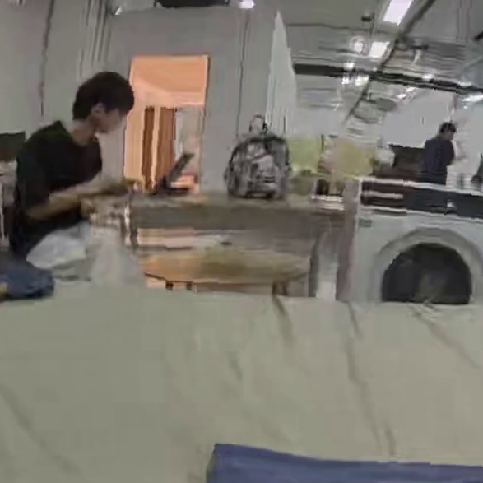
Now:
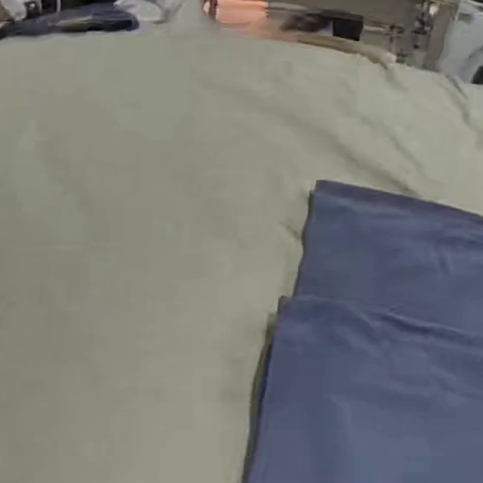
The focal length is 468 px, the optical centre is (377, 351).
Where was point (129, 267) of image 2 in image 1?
out of view
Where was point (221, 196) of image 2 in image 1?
out of view
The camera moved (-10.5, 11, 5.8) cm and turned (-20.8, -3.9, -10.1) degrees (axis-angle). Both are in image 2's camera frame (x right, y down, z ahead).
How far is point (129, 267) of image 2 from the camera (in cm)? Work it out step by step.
Same point in image 1: out of view, so can't triangulate
Estimated depth ≈ 25.5 cm
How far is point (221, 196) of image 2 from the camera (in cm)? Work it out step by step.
Same point in image 1: out of view, so can't triangulate
Estimated depth ≈ 32.2 cm
